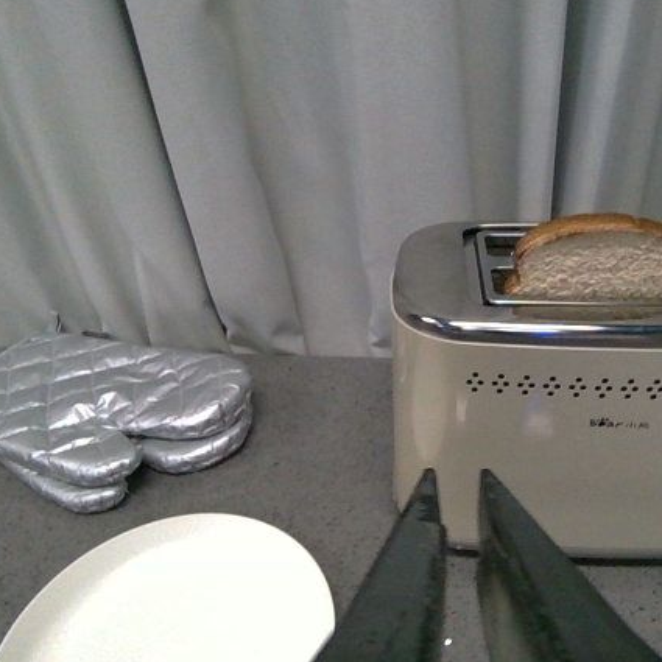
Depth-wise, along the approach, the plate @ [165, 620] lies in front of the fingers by 166 mm.
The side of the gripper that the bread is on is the right.
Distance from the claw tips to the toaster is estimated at 266 mm.
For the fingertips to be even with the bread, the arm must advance 233 mm.
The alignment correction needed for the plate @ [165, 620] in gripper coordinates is 147 mm left and 266 mm down.
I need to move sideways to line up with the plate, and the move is 147 mm left.
